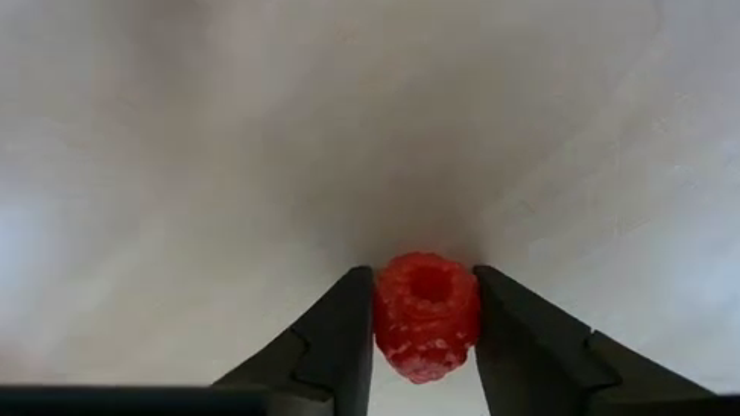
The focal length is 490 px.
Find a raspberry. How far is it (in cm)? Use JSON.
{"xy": [427, 293], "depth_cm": 9.6}
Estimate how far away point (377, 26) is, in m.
0.096
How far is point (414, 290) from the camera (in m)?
0.095
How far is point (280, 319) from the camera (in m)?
0.118
